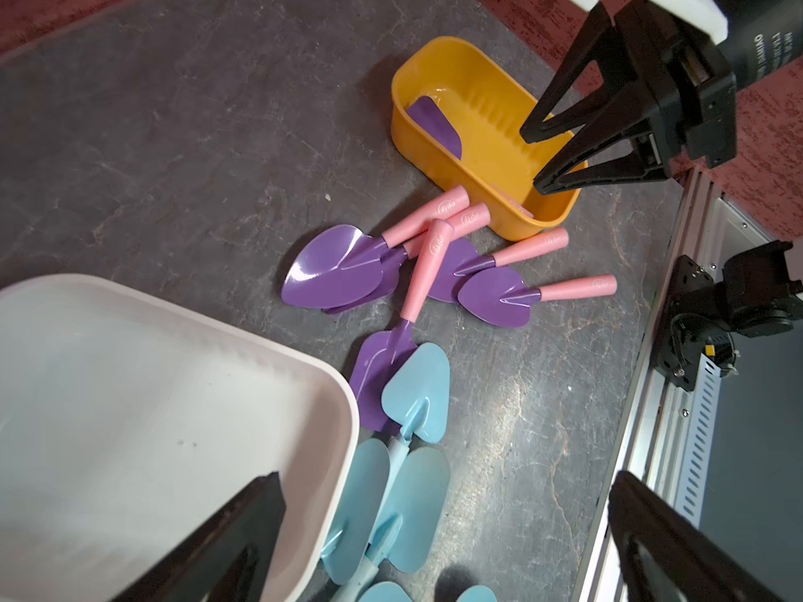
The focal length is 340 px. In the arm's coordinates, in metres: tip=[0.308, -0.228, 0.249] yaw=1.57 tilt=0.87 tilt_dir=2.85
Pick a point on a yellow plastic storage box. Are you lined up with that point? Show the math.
Yellow plastic storage box: at (407, 136)
Spot straight below the gripper: (362, 451)
Error right in the image ≈ 0.025 m
Error up in the image ≈ 0.306 m
Image right, in the arm's axes = (cos(yaw), sin(yaw)) = (cos(1.57), sin(1.57)) = (0.001, 1.000)
Image up, in the arm's axes = (-sin(yaw), cos(yaw)) = (-1.000, 0.001)
Move = error right · image right + error up · image up = 0.025 · (0.001, 1.000) + 0.306 · (-1.000, 0.001) = (-0.306, 0.025) m
Goal = tip + move = (0.308, -0.228) + (-0.306, 0.025) = (0.002, -0.203) m
Length of the move = √((-0.306)² + 0.025²) = 0.307 m
Lined up (within 0.02 m)? 0.307 ≥ 0.02, so no
